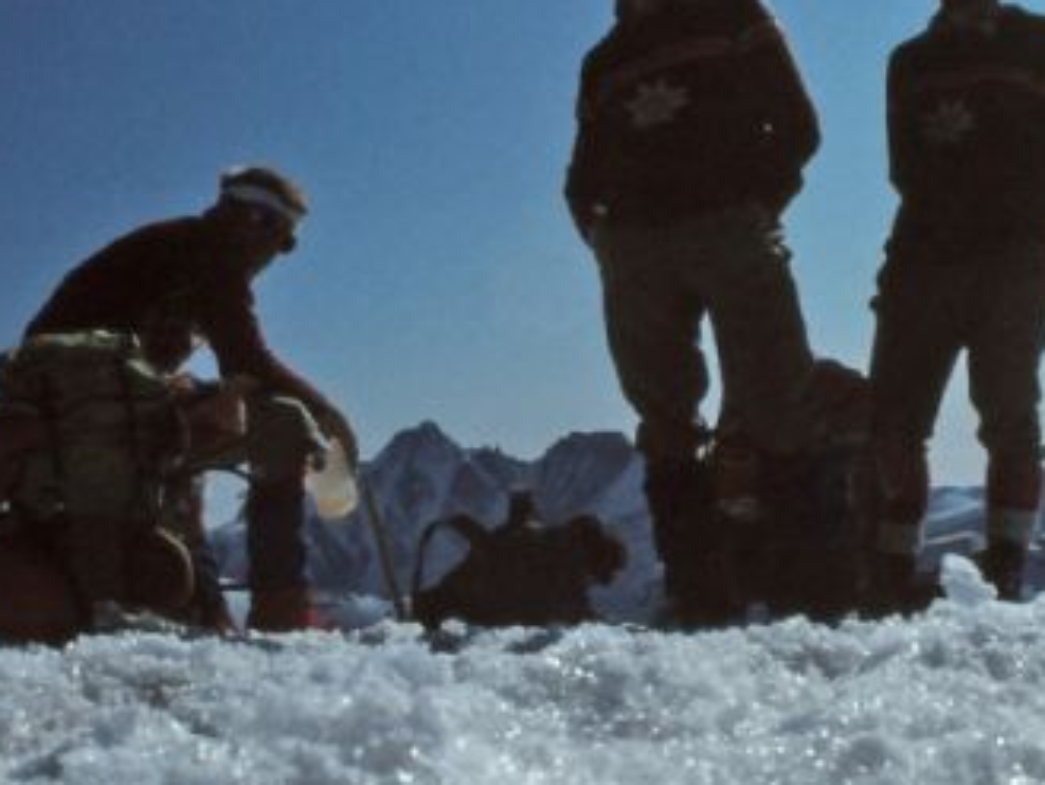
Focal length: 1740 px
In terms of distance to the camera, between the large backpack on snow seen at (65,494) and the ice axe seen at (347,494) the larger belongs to the ice axe.
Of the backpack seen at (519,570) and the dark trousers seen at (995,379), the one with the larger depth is the backpack.
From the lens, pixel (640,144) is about 4.07 meters away.
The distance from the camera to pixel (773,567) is 4.40 meters.
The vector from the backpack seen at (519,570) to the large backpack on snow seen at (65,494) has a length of 1.88 meters.
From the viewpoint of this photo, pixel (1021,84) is 4.09 meters away.
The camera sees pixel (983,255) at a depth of 4.05 meters.
